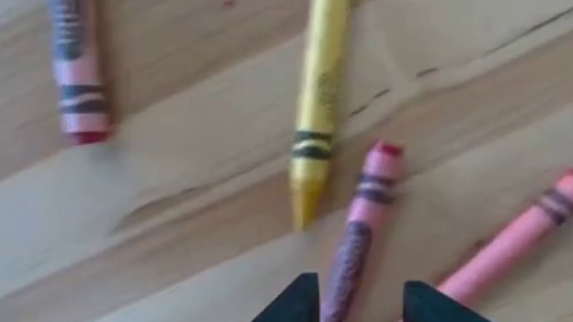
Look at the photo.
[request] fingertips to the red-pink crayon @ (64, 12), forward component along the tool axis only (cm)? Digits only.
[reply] 2.3
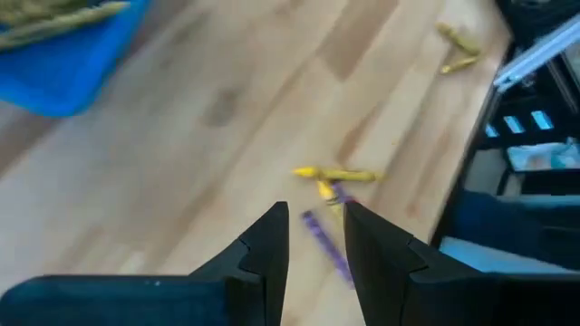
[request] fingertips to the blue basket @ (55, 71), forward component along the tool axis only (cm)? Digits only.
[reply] 7.8
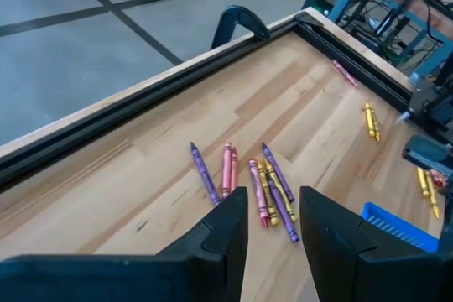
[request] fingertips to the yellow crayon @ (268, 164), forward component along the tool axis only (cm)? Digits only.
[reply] 23.9
